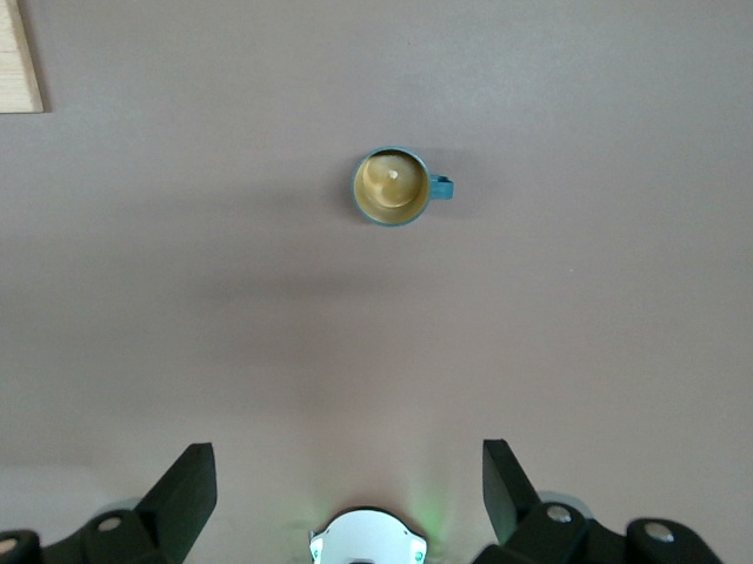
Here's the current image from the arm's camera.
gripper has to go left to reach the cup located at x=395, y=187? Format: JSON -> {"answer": false}
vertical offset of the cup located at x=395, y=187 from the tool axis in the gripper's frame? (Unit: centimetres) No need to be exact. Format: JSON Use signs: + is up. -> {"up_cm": 13}
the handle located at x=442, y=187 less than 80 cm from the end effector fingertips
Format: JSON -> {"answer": true}
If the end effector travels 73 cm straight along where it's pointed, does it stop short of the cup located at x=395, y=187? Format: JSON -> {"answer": false}
